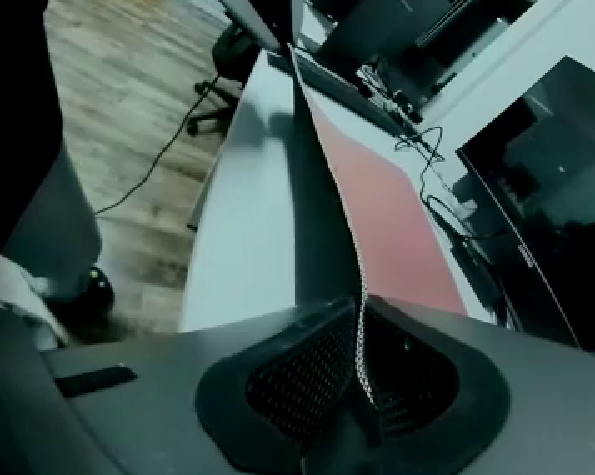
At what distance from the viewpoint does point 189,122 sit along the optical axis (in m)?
1.272

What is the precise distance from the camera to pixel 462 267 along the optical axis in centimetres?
40.9

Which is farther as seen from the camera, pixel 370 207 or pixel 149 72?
pixel 149 72

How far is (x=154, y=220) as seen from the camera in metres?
0.978

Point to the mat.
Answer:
[344,234]

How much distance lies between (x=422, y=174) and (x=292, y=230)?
0.477 m

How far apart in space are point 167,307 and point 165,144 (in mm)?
764

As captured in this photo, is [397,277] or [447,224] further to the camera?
[447,224]

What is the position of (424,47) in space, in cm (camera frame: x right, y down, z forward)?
(80.2, -124.7, 121.2)

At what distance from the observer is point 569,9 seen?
0.983ft

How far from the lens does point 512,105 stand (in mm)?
378

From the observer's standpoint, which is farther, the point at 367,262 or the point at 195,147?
the point at 195,147

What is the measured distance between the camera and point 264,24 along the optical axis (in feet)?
0.670

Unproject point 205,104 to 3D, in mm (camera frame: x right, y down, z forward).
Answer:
(-611, -797, 1444)

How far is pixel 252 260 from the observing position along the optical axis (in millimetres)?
213

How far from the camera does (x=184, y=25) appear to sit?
67.87 inches

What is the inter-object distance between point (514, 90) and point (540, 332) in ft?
2.421

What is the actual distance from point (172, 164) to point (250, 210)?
109.7cm
